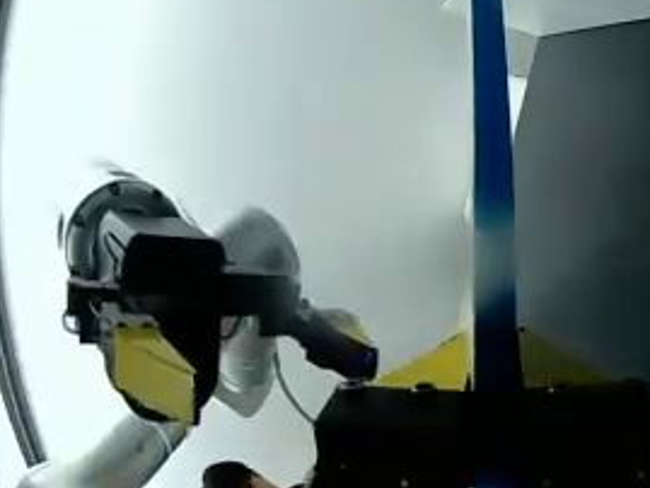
Out of the spot at pixel [73, 310] and the spot at pixel [170, 3], the one further from the camera is the spot at pixel [170, 3].
From the lens, the spot at pixel [426, 18] is about 1.38 m away.
Looking through the camera, the spot at pixel [373, 409] is about 0.08 m away.
The photo places the spot at pixel [201, 189] at a depth of 1.65 m.
The 3D distance between the spot at pixel [426, 18] and the spot at pixel [170, 3] comes to 0.83 m.
